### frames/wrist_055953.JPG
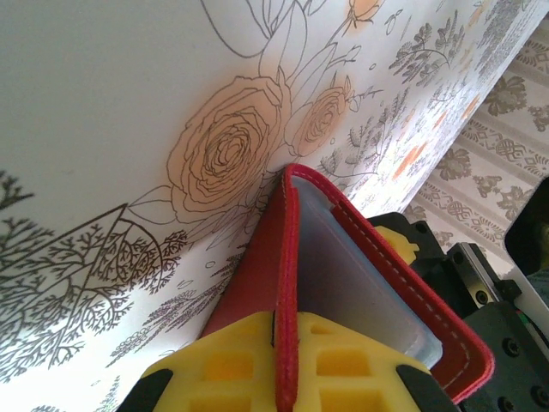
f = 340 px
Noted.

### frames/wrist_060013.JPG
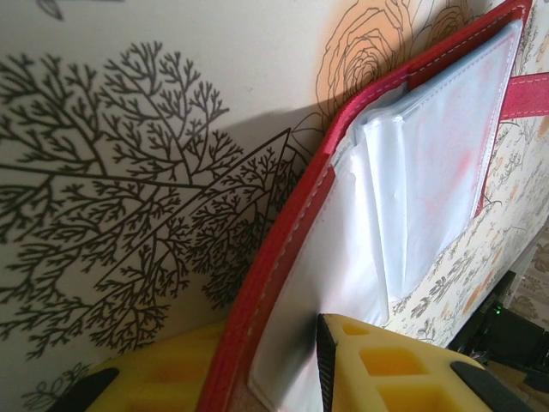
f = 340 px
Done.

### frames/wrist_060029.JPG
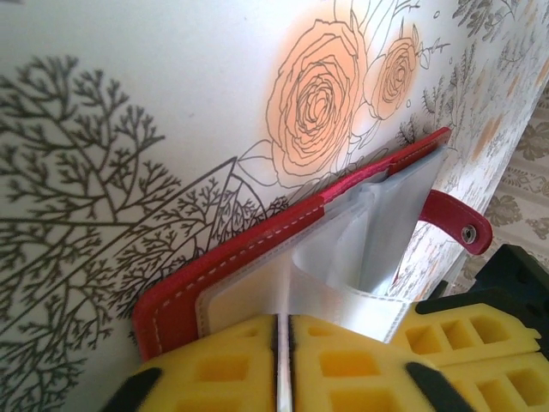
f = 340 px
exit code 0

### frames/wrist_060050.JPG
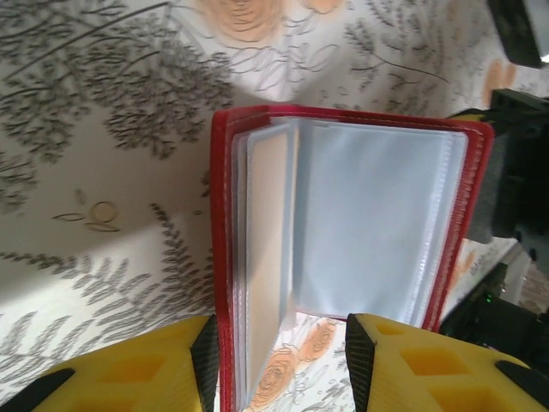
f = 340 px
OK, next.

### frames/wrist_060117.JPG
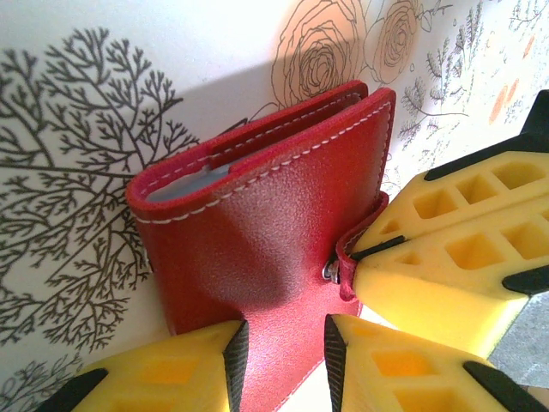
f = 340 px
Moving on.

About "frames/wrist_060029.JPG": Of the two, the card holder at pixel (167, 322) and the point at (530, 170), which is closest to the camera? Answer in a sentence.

In the comparison between the card holder at pixel (167, 322) and the point at (530, 170), the closer to the camera is the card holder at pixel (167, 322).

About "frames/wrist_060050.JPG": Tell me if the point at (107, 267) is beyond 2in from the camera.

yes

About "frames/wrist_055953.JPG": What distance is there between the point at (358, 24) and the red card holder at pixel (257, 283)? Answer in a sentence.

The estimated distance from the red card holder at pixel (257, 283) to the point at (358, 24) is 3.5in.

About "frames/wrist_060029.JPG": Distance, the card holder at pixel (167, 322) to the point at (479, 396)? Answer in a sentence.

The vector from the card holder at pixel (167, 322) to the point at (479, 396) has a length of 3.8in.

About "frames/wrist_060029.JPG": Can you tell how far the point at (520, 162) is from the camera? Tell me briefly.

The scene depth at the point at (520, 162) is 23.3in.

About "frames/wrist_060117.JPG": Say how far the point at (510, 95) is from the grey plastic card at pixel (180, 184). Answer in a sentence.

The real-world distance between the point at (510, 95) and the grey plastic card at pixel (180, 184) is approximately 13.7in.

